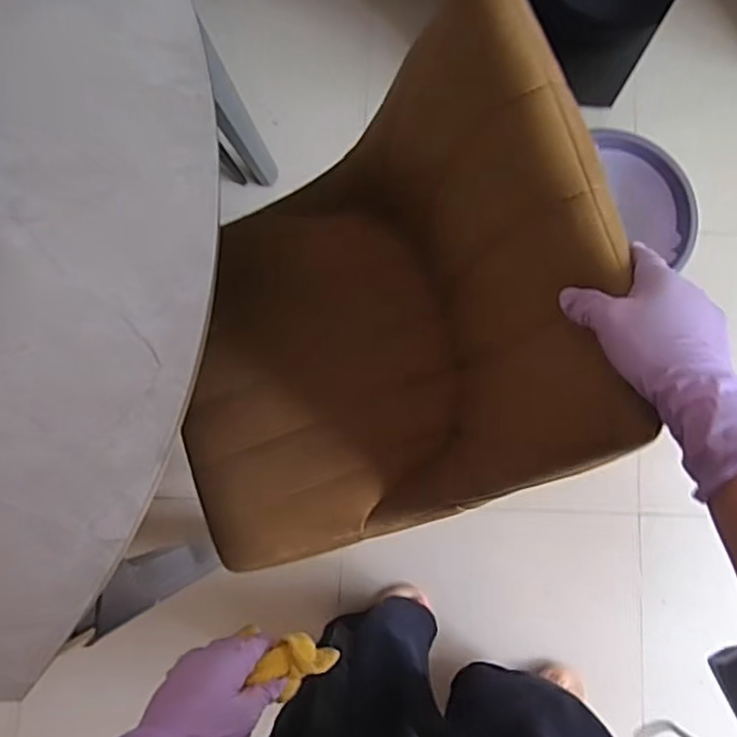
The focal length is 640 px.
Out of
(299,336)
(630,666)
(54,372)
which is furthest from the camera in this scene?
(630,666)

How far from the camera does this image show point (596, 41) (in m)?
1.456

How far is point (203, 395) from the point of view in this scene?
2.928ft

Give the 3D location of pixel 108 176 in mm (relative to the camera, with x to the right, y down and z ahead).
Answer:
(-241, -183, 622)

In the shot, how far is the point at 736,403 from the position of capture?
1.055ft

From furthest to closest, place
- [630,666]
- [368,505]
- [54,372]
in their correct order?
[630,666] → [368,505] → [54,372]

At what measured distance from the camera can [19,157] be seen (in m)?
0.634

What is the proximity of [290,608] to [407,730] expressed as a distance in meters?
0.841

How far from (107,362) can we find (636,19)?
4.667ft

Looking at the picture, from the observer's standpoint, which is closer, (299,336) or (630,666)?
(299,336)

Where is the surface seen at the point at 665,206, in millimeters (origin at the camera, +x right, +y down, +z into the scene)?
(598, -324, 1205)

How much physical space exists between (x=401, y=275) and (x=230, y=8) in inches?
35.94

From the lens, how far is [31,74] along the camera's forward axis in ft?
2.112

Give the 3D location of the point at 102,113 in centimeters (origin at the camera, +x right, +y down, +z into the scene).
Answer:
(-25.3, -24.8, 63.5)

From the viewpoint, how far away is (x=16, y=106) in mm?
644

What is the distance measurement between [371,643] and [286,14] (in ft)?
4.512

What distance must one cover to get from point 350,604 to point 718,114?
144.3cm

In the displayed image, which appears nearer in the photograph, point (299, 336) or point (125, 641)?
point (299, 336)

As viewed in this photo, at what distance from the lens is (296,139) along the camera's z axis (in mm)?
1433

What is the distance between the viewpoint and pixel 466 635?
1289 millimetres

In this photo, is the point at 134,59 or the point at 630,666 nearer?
the point at 134,59

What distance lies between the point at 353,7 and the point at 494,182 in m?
1.290

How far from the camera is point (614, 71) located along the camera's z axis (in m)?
1.477
